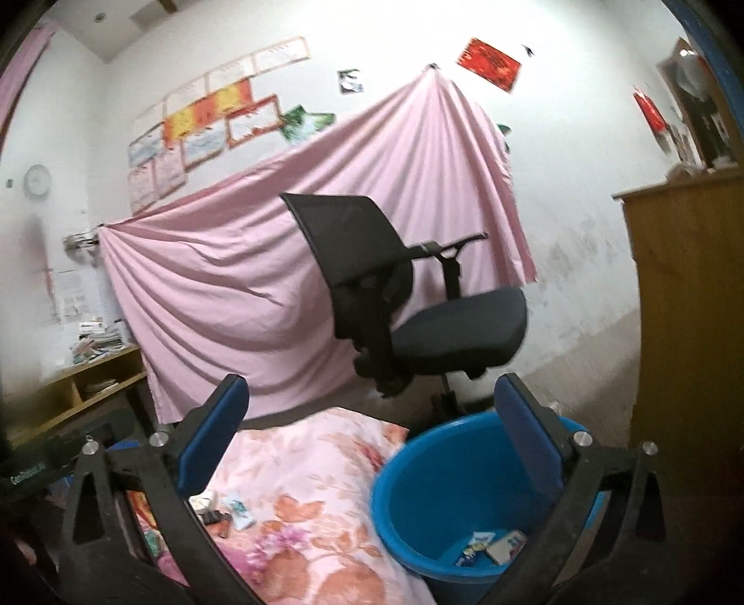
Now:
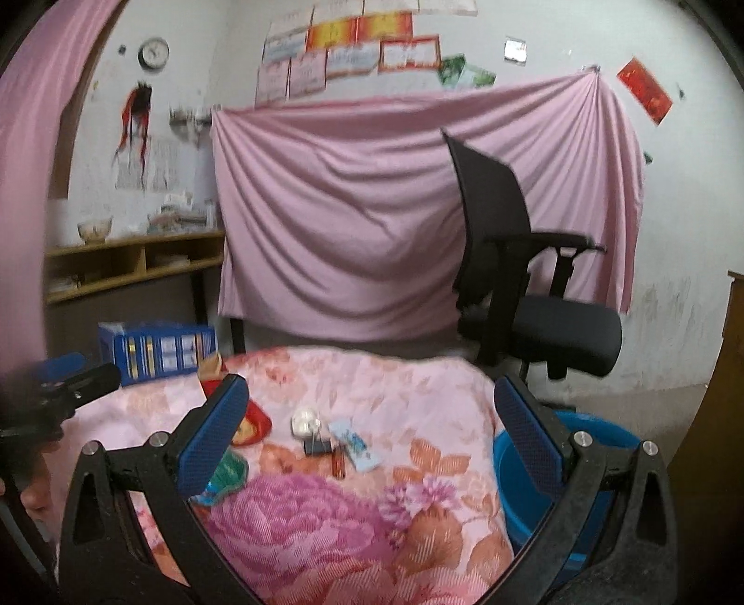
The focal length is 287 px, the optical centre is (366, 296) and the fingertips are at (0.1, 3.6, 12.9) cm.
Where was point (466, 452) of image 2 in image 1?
[320, 498]
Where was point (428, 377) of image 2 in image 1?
[297, 436]
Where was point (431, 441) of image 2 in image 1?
[291, 494]
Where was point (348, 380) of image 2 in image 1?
[236, 457]
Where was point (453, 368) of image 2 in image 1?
[321, 420]
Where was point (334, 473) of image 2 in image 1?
[221, 535]
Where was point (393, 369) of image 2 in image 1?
[268, 438]
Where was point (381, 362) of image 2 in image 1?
[258, 435]
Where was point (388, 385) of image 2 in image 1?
[266, 453]
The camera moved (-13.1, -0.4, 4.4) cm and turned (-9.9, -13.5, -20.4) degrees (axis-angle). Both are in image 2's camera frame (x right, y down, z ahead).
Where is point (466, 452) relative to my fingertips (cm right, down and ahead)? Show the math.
Same point in image 1: (320, 498)
Lens distortion: too large to triangulate
Depth ≈ 21.2 cm
Right of the camera ≈ 8.7 cm
Down from the camera ≈ 13.6 cm
From the fingertips = (right, down, depth) - fingertips = (8.7, 13.6, 21.2) - (0.1, 3.6, 12.9) = (8.6, 10.0, 8.3) cm
If I closed now, would that point be between the fingertips? no
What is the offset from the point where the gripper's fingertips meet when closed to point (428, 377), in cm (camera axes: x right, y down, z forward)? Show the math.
Same point in image 1: (297, 436)
Lens distortion: too large to triangulate
Depth ≈ 33.2 cm
Right of the camera ≈ 7.5 cm
Down from the camera ≈ 9.8 cm
From the fingertips = (right, down, depth) - fingertips = (7.5, 9.8, 33.2) - (0.1, 3.6, 12.9) = (7.4, 6.2, 20.3) cm
If I closed now, would that point be between the fingertips? no
